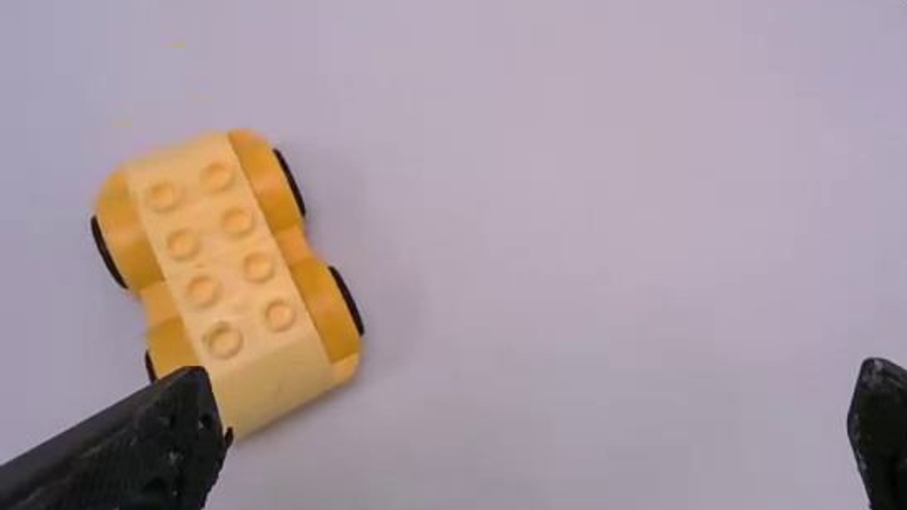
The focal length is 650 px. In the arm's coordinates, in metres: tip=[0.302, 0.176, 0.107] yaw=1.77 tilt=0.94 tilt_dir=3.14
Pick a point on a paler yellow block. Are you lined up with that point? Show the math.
Paler yellow block: at (222, 270)
Where the gripper would land, going straight down: (425, 446)
Gap right in the image ≈ -0.066 m
Gap up in the image ≈ 0.044 m
Image right, in the arm's axes = (cos(yaw), sin(yaw)) = (cos(1.77), sin(1.77)) = (-0.198, 0.980)
Image up, in the arm's axes = (-sin(yaw), cos(yaw)) = (-0.980, -0.198)
Move = gap right × image right + gap up × image up = -0.066 × (-0.198, 0.980) + 0.044 × (-0.980, -0.198) = (-0.030, -0.073) m
Goal = tip + move = (0.302, 0.176) + (-0.030, -0.073) = (0.272, 0.103) m
Length of the move = √((-0.030)² + (-0.073)²) = 0.079 m
Lined up (within 0.02 m)? 0.079 ≥ 0.02, so no
